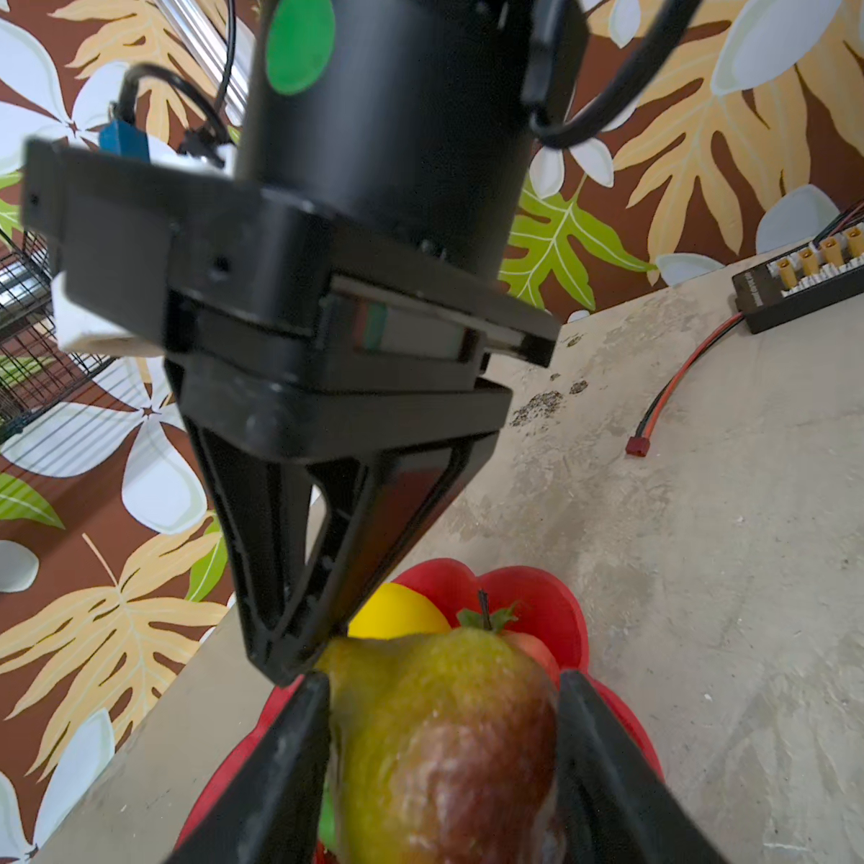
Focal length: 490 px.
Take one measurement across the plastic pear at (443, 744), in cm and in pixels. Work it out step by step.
Actual size ≈ 3.9 cm
Opposite edges: (333, 744), (556, 744)
Apparent size = 556 - 333 = 223 px
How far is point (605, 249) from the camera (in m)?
0.588
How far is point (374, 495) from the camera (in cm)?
8.4
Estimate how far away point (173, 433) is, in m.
0.596
